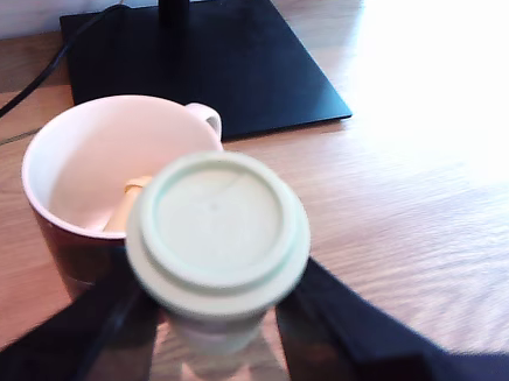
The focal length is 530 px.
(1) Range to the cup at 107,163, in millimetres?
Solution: About 263 millimetres from the camera.
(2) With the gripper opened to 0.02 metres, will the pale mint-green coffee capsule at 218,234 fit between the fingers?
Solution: No
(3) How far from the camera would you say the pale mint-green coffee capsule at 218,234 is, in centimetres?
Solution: Close to 9.7 centimetres.
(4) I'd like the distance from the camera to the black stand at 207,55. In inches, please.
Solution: It's 16.1 inches away.
